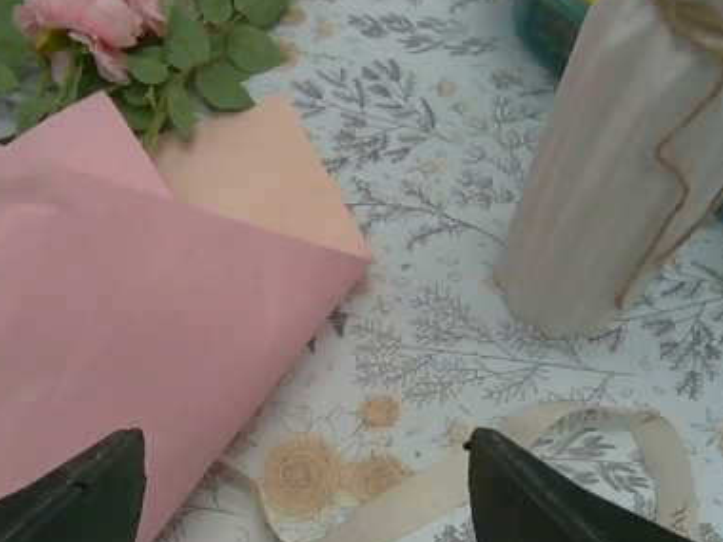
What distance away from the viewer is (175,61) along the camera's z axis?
491mm

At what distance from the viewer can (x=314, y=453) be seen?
1.299 feet

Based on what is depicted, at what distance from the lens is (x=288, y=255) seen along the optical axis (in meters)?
0.358

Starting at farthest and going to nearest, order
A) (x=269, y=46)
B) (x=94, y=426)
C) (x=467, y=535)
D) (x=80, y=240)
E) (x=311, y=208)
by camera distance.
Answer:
1. (x=269, y=46)
2. (x=311, y=208)
3. (x=467, y=535)
4. (x=94, y=426)
5. (x=80, y=240)

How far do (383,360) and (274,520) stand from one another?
0.108m

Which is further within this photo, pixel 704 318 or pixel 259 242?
pixel 704 318

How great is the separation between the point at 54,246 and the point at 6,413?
0.062m

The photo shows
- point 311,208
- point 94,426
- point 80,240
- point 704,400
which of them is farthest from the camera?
point 311,208

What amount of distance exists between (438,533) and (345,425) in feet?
0.248

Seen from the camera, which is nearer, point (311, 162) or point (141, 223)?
point (141, 223)

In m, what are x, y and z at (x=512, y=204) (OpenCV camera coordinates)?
(0.093, -0.041, 0.480)

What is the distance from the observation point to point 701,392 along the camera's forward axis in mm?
420

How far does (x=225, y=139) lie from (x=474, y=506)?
39.9 centimetres

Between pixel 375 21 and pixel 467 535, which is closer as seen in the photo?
pixel 467 535

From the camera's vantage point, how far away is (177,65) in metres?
0.489

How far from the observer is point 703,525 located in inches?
15.08

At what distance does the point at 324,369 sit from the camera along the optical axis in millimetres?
421

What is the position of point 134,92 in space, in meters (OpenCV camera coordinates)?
(-0.145, -0.113, 0.480)

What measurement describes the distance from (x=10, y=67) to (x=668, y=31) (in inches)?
16.02

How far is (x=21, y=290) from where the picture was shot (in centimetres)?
24.3

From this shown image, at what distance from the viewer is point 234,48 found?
0.522m

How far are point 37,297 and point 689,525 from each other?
0.313 meters

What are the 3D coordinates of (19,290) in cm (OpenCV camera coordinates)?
(-11.4, 0.6, 24.2)
